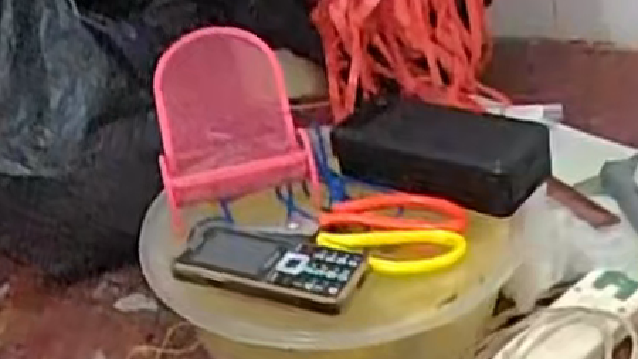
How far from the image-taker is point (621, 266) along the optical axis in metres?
0.775

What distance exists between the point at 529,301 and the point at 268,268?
217mm

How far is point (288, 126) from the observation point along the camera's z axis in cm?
77.9

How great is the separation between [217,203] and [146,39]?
0.193 meters

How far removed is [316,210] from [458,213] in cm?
11.0

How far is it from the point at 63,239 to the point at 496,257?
35.7 cm

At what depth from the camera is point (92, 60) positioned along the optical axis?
2.631 ft

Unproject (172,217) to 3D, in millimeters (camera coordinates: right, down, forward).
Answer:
(-109, 28, 722)

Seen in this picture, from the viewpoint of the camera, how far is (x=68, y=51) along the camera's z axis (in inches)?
31.11

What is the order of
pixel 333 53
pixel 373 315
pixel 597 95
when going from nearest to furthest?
pixel 373 315 → pixel 333 53 → pixel 597 95

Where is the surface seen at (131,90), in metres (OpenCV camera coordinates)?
(-0.158, -0.075, 0.812)

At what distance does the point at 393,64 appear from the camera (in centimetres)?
93.5

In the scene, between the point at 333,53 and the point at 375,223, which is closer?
the point at 375,223

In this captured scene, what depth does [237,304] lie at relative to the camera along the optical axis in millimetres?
632

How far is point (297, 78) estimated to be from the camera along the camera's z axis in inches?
38.08

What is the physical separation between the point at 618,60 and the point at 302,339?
28.10 inches

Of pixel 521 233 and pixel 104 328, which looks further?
pixel 104 328

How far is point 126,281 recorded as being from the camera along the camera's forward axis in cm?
80.2

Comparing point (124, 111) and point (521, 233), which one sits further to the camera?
point (124, 111)

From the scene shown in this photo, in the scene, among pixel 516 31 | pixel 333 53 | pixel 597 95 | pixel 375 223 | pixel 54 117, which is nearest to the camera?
pixel 375 223

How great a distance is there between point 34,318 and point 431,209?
342mm

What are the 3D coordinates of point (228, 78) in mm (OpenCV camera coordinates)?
(-74, -83, 800)

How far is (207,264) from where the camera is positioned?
0.654 m
